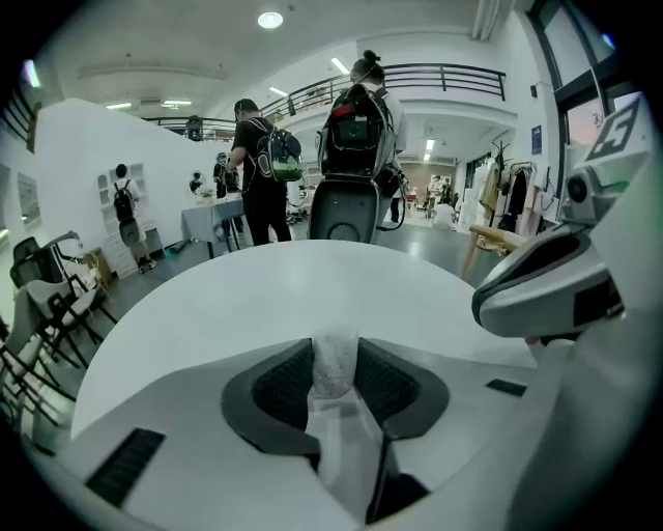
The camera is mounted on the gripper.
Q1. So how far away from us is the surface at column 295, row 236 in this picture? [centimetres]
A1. 286.5 cm

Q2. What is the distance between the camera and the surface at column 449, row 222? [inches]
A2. 128.7 in

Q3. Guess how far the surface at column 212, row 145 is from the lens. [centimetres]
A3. 360.5 cm

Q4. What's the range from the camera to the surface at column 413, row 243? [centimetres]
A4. 262.5 cm

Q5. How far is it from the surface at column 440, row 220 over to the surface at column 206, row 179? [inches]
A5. 242.7 in

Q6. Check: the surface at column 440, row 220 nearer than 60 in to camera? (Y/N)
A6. N

